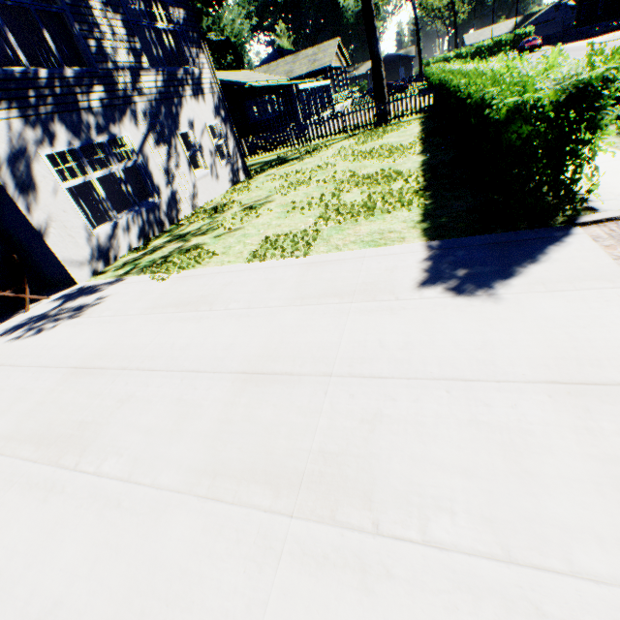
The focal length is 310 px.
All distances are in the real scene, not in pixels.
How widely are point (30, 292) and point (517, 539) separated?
10331 mm

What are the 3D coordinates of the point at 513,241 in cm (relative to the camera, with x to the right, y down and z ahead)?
(277, -93, 421)

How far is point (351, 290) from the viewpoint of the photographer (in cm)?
425

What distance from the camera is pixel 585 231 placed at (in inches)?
157

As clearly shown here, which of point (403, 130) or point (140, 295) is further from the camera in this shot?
point (403, 130)

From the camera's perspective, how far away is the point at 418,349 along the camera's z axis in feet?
10.00

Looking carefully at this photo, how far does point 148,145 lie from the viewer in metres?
9.84

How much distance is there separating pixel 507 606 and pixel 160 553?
2.08 meters

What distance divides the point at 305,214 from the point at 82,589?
721cm

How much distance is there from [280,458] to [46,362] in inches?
176

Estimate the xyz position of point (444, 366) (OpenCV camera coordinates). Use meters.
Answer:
(1.21, 0.51, 2.79)

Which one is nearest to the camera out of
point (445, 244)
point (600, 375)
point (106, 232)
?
point (600, 375)

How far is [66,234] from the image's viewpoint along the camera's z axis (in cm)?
747

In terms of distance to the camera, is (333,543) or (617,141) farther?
(617,141)

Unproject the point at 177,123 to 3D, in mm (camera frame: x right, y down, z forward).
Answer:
(-4722, -6659, 11070)

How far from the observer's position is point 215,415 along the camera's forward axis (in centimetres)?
302

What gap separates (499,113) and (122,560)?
624 centimetres

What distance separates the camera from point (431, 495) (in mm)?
1985

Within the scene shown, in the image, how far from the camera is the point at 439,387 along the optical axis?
2623 mm

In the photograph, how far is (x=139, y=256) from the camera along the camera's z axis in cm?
848

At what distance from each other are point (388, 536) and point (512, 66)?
8277mm

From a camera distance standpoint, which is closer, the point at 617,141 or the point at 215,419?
the point at 215,419

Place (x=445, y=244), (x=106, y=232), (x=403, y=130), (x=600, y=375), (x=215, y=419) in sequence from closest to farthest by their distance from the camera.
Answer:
1. (x=600, y=375)
2. (x=215, y=419)
3. (x=445, y=244)
4. (x=106, y=232)
5. (x=403, y=130)
